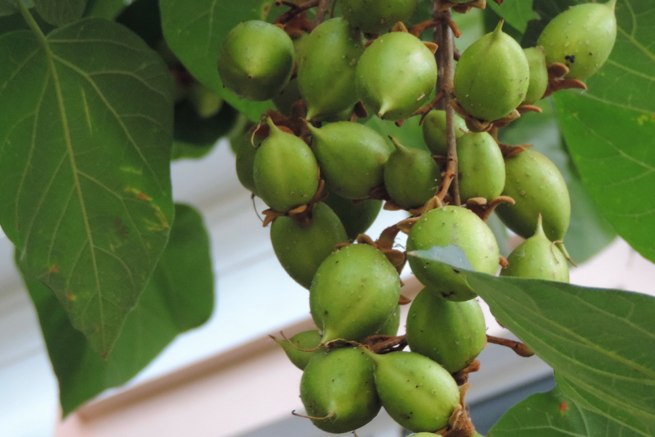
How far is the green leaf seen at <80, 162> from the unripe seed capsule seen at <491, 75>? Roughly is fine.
Roughly 227 mm.
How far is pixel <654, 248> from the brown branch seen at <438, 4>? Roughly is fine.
Roughly 162 mm.
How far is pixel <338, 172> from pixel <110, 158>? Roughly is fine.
Roughly 173 mm.
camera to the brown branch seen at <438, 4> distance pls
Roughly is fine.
Roughly 478 mm.
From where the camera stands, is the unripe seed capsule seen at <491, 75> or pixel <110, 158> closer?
The unripe seed capsule seen at <491, 75>.
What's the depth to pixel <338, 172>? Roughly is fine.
Roughly 465 mm.
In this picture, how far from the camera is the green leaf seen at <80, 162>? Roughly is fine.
Roughly 604 mm.
